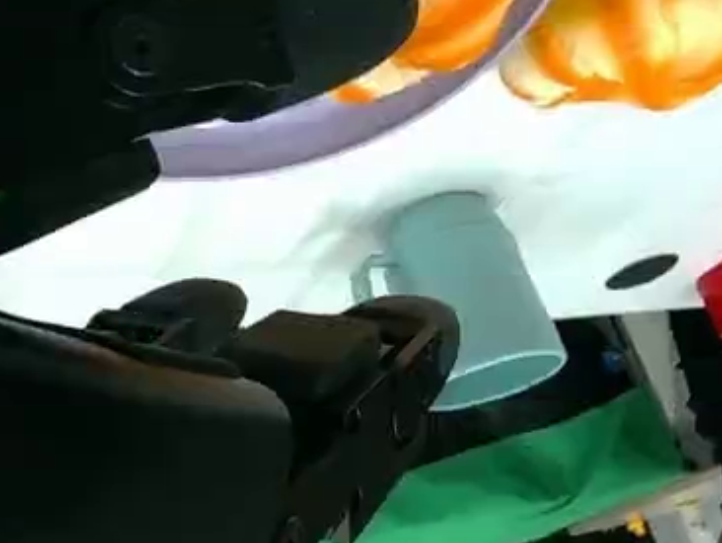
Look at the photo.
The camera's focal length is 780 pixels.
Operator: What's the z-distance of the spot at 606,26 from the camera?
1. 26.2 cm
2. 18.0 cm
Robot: 1. 26.2 cm
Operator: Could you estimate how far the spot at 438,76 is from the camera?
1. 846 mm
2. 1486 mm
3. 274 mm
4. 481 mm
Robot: 3. 274 mm
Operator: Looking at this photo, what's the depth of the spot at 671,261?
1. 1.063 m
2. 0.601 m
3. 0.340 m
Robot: 2. 0.601 m
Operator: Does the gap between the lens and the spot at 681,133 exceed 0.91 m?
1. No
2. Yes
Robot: 1. No
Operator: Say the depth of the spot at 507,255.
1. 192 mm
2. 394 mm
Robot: 2. 394 mm
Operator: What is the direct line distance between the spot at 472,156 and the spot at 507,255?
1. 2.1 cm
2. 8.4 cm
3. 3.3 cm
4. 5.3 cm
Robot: 4. 5.3 cm
